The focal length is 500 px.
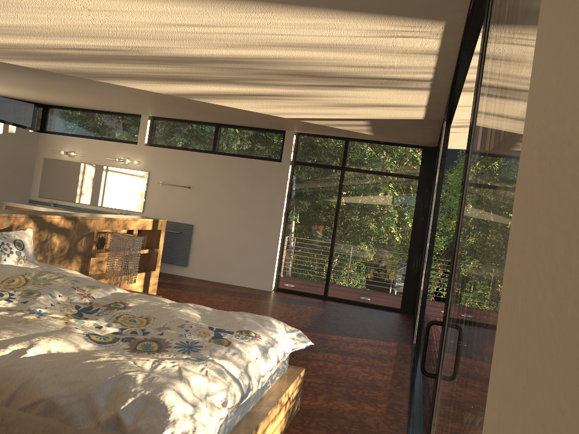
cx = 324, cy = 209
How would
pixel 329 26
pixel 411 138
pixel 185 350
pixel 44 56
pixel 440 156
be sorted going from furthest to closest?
pixel 411 138 > pixel 440 156 > pixel 44 56 > pixel 329 26 > pixel 185 350

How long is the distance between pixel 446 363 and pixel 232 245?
674cm

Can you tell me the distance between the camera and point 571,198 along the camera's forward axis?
0.28 metres

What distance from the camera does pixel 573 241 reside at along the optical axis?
0.88 ft

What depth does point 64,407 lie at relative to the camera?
1652 millimetres

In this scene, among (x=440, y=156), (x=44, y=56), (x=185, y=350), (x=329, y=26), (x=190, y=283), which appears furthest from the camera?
(x=190, y=283)

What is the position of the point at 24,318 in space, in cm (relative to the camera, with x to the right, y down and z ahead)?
(-131, 48, 218)

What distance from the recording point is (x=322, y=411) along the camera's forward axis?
324 cm

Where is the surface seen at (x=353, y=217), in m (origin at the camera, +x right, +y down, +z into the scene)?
(0.44, 0.13, 7.54)

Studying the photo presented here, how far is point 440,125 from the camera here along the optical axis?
19.0 ft

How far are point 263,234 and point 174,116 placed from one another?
222cm

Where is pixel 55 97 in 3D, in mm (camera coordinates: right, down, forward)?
(-3480, -1452, 6474)

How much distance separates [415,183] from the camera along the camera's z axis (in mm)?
7392

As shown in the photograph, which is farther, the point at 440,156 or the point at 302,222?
the point at 302,222

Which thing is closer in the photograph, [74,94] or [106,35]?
[106,35]

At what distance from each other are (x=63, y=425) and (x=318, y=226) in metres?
6.06

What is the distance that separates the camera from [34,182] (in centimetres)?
846

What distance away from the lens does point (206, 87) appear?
13.6 ft

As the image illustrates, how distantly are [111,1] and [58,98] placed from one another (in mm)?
4614

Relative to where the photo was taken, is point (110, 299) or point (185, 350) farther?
point (110, 299)

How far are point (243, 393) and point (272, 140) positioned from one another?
6.01 metres

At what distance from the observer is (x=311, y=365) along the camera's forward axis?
165 inches

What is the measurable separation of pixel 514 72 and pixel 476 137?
1.67ft
